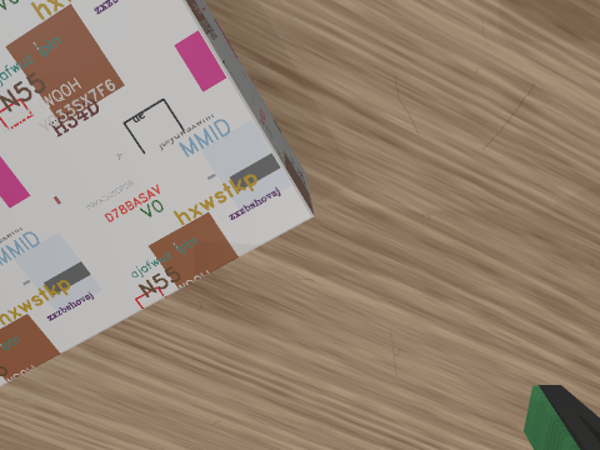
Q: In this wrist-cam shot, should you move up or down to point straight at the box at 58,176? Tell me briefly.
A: Should be up.
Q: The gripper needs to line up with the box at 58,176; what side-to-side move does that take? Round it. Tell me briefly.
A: About 0.07 meters to the left, I think.
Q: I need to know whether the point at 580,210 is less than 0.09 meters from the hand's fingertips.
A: no
